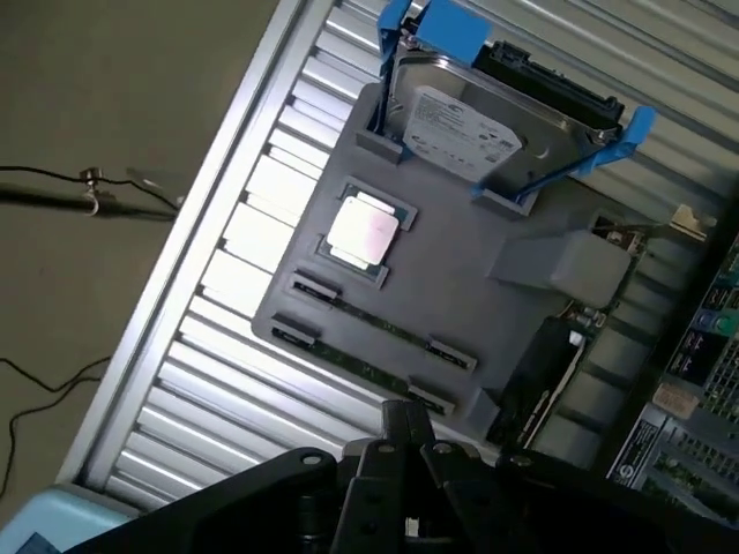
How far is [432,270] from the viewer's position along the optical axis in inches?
13.24

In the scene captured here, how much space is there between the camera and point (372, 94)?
1.079 feet

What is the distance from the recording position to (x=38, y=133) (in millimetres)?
1197

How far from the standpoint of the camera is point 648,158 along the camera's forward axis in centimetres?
34.1

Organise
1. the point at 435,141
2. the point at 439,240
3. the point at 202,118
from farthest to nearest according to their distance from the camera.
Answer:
the point at 202,118
the point at 439,240
the point at 435,141

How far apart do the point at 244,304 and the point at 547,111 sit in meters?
0.248

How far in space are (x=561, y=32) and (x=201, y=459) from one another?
0.429m

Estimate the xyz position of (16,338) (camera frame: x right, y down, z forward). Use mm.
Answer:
(-940, 151, 1199)

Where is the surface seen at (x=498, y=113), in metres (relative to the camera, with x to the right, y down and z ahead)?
(0.059, -0.076, 0.205)

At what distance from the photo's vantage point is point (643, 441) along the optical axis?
1.106ft

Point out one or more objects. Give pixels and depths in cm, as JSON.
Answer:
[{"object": "ram", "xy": [381, 326], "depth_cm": 33.5}, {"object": "hard drive", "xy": [461, 128], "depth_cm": 23.8}, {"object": "silver processor", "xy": [364, 232], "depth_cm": 32.1}, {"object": "bench", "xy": [232, 336], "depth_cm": 35.0}, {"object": "grey fixture", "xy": [461, 277], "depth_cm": 33.7}]

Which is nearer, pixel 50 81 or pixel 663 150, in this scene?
pixel 663 150

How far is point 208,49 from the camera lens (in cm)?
116.3

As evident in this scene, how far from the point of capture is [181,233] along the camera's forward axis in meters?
0.342

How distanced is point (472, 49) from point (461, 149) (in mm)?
92

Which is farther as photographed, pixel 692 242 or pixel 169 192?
pixel 169 192

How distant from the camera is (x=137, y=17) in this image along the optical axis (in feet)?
3.845

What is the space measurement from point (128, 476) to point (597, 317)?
0.363m
